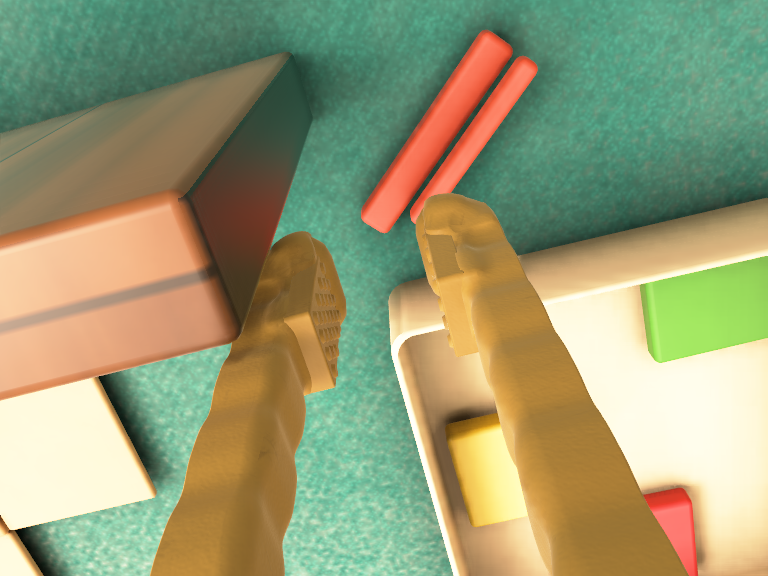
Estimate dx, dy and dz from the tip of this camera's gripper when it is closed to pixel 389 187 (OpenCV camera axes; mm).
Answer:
(3, -36, 118)

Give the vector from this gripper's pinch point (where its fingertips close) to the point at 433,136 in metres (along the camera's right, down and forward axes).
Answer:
(0.021, -0.055, 0.110)

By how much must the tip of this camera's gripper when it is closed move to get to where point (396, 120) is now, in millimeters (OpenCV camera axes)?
(6, -63, 120)

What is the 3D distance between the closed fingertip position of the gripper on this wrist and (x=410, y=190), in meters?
0.125

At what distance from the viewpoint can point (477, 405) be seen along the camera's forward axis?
13.77 inches

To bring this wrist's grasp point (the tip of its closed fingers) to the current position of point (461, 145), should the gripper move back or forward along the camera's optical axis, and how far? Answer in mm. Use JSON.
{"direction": "forward", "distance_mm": 98}

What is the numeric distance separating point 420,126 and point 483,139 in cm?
2.9

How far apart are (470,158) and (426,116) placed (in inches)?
1.07

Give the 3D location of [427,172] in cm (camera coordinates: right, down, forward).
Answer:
(1.8, -4.7, 29.0)

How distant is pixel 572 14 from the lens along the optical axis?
277mm

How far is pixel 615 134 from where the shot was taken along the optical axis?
0.976 feet

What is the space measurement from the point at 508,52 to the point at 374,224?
8.5cm

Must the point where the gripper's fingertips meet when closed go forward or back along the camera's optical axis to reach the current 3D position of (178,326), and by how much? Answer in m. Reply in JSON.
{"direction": "back", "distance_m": 0.048}

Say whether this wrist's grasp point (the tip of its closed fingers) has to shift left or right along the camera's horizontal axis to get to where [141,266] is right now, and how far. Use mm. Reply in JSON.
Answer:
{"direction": "left", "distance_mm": 40}

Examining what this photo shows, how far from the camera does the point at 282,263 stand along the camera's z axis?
16.1cm

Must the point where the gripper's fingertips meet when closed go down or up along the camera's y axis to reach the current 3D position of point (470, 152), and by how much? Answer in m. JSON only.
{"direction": "up", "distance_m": 0.046}

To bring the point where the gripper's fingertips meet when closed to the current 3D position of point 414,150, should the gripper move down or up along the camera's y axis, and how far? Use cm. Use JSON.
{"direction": "up", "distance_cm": 4.9}

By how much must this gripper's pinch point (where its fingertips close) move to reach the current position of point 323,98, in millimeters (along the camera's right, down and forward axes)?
(-23, -71, 116)

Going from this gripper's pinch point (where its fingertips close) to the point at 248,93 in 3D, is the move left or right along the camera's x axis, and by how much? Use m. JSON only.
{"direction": "left", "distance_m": 0.037}

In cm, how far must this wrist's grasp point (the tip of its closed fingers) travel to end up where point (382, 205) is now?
12.5
